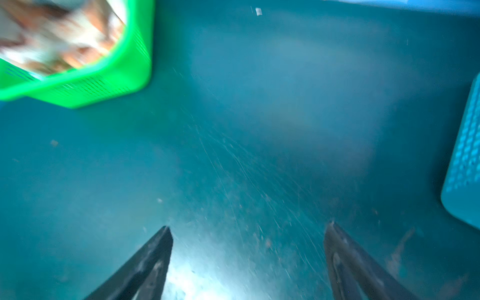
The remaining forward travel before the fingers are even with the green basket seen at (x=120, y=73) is 9.3 inches.
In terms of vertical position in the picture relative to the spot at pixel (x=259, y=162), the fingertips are further down.
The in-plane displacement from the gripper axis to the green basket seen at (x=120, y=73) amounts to 7.7 inches to the left and 2.2 inches up.
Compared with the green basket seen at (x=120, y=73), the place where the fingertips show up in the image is lower.
